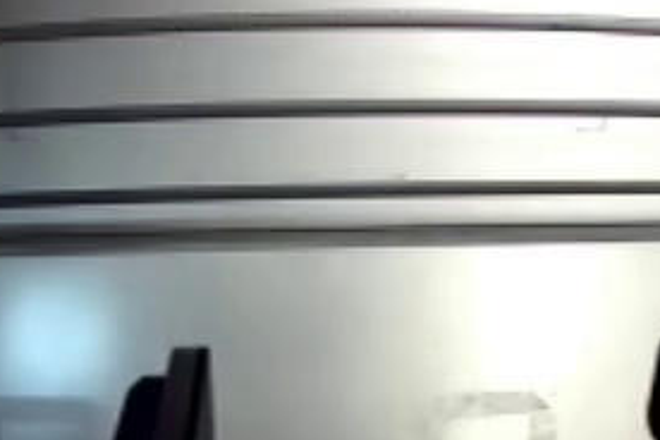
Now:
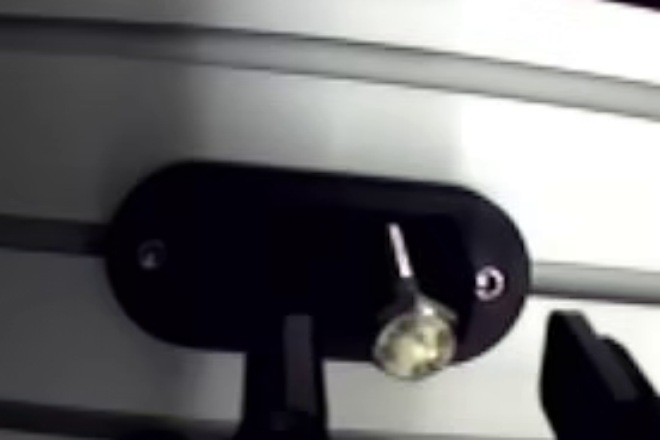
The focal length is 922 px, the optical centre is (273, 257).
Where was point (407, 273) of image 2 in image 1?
out of view
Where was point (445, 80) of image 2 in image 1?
out of view
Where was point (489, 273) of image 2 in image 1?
out of view
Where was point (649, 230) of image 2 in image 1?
out of view
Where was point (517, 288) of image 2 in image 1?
out of view
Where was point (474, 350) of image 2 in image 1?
out of view
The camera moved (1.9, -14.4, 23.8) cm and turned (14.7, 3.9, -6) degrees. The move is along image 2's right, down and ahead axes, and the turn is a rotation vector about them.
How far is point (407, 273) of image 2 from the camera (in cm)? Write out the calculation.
Match in image 1: out of view, so can't triangulate
Depth ≈ 20.1 cm
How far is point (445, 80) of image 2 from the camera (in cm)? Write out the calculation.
Match in image 1: out of view, so can't triangulate
Depth ≈ 22.5 cm
